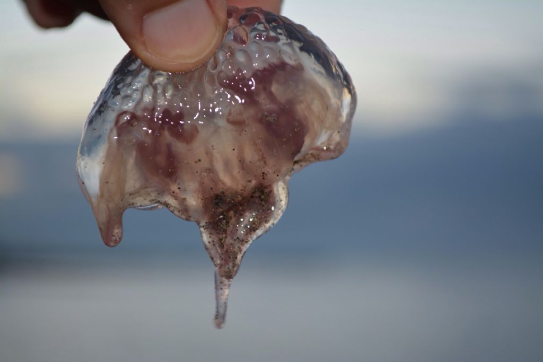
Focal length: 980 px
> Give me the depth of the jellyfish bell at x=218, y=135.
~19.7 cm.
> Between the spot at x=325, y=130 and the jellyfish bell at x=218, y=135, what's the distance?
~2.7 cm.
> does the spot at x=110, y=189 sit further than 8.6 cm away from the lens
Yes or no?
Yes.
> If I drew a straight line from the spot at x=142, y=106 to the spot at x=263, y=46, how long would it be?
~2.8 cm.
> How far off is the spot at x=263, y=46 from whoever took this picture?
~20.2 cm.
